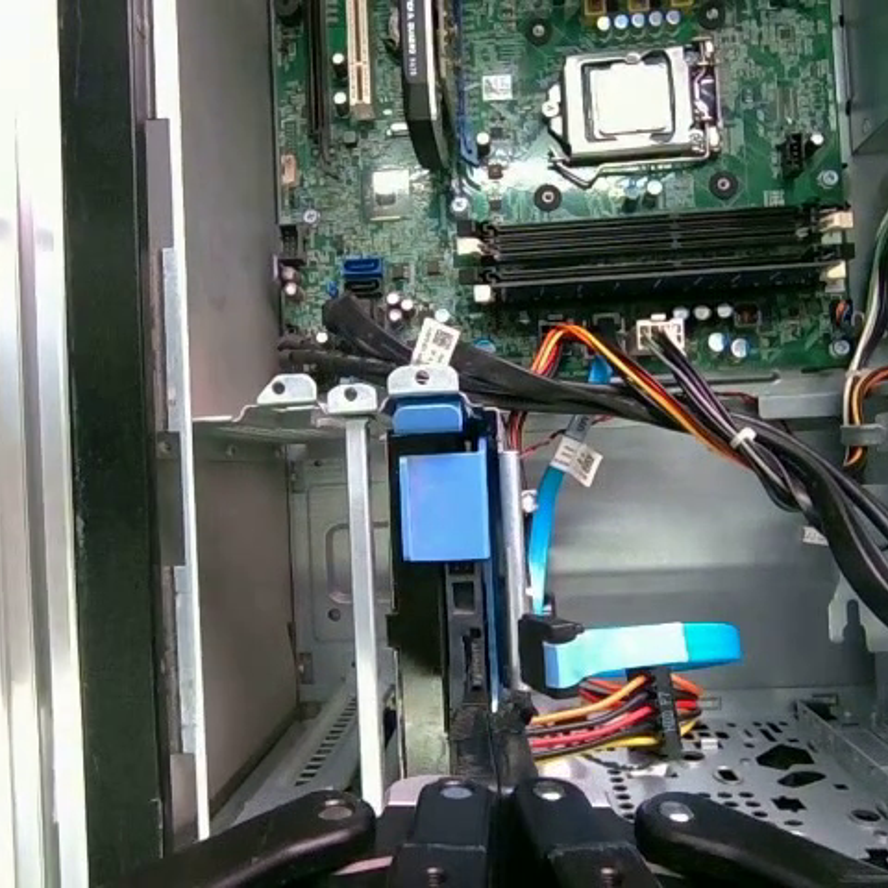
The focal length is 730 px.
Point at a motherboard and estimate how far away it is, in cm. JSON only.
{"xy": [507, 167], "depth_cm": 32.1}
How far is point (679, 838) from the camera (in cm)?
10.0
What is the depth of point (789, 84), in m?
0.312
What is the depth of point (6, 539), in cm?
36.0
